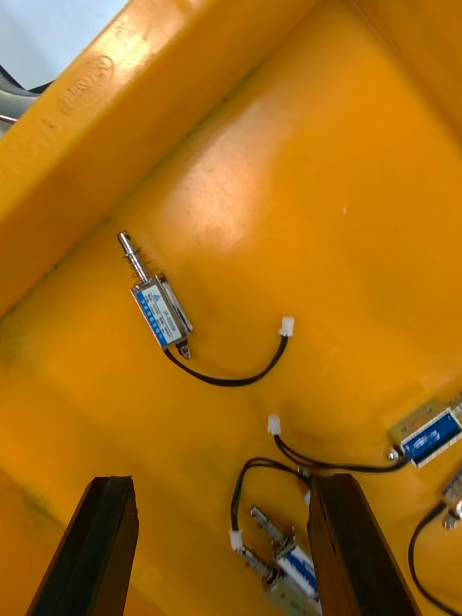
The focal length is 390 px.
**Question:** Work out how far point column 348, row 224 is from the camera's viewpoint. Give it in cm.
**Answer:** 18.0 cm.

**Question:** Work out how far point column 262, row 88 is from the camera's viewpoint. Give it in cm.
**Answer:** 16.9 cm.

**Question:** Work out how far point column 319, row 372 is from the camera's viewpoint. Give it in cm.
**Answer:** 19.2 cm.

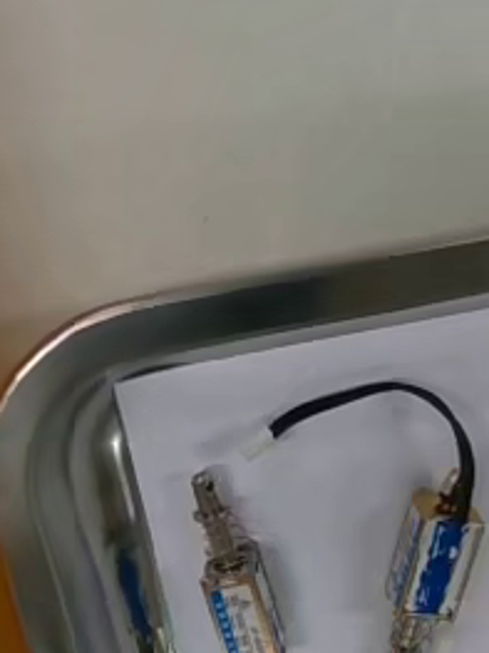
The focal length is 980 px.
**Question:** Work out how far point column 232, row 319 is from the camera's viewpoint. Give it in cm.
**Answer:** 20.1 cm.

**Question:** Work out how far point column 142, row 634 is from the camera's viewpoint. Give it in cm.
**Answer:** 23.9 cm.

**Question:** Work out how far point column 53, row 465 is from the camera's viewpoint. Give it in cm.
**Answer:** 21.0 cm.

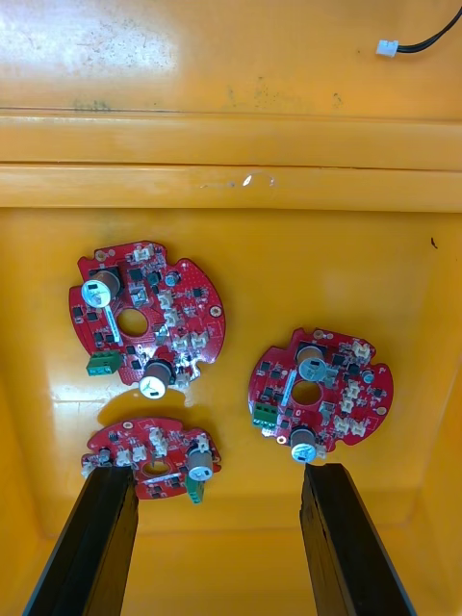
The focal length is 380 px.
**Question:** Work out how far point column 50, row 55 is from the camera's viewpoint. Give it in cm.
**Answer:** 17.3 cm.

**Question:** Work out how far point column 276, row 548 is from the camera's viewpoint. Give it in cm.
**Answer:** 30.1 cm.

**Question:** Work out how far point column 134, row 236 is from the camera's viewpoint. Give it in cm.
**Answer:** 20.8 cm.

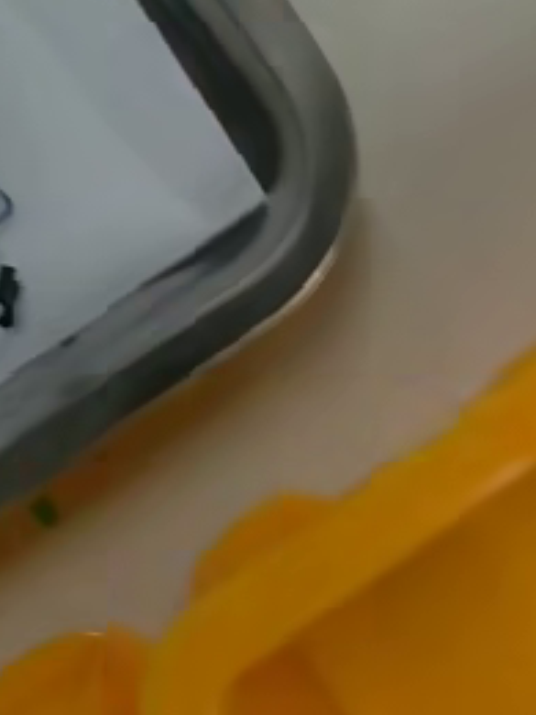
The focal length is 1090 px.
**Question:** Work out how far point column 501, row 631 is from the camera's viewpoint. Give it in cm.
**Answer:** 26.9 cm.

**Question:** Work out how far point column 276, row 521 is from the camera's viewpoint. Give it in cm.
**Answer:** 26.0 cm.

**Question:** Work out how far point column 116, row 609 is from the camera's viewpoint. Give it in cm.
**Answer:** 27.0 cm.

